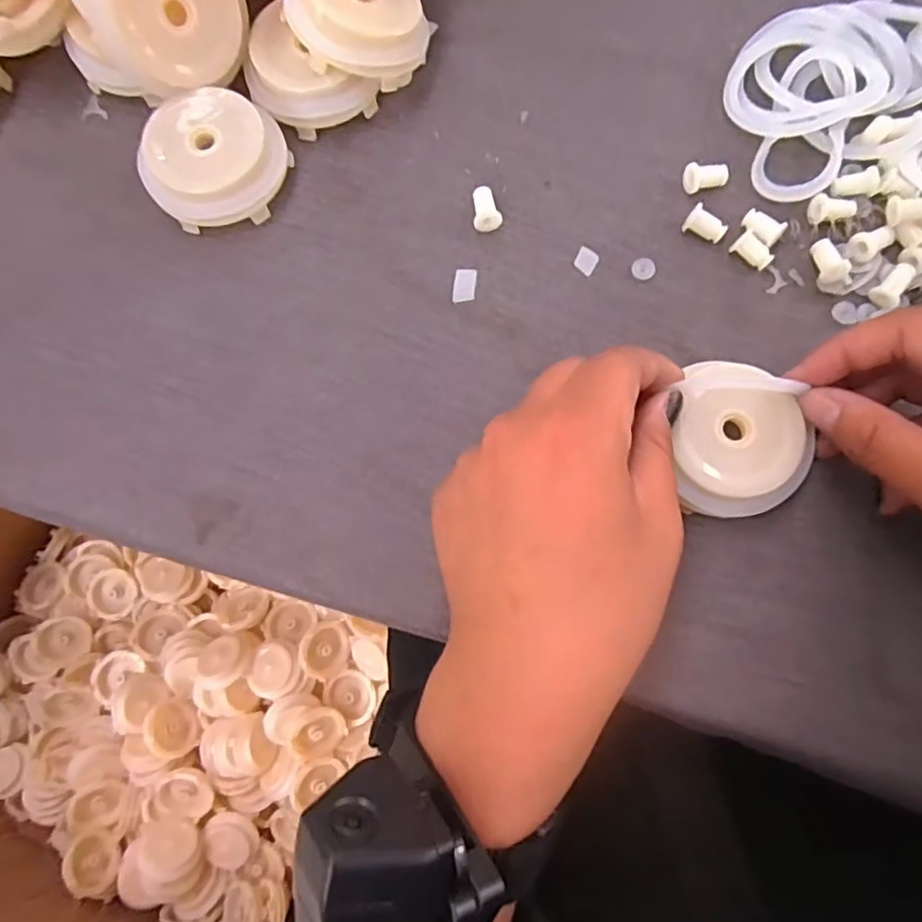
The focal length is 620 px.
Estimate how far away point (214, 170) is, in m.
0.243
